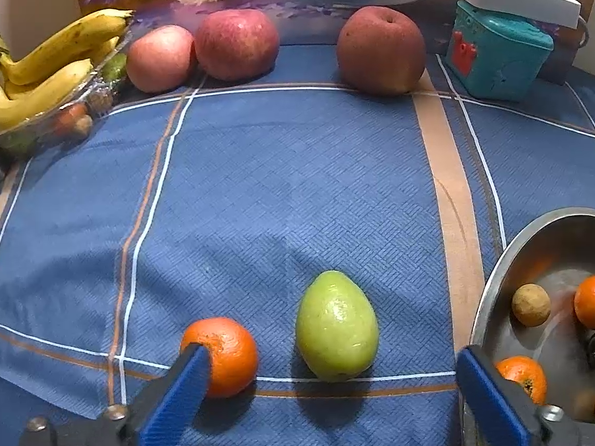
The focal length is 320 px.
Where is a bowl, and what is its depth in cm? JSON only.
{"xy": [571, 244], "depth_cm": 17.4}
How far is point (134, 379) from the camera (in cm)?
14.8
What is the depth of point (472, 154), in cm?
21.3
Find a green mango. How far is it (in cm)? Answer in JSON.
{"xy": [338, 333], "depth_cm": 13.2}
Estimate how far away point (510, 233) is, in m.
0.187
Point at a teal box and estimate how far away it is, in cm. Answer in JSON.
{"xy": [496, 52], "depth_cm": 20.2}
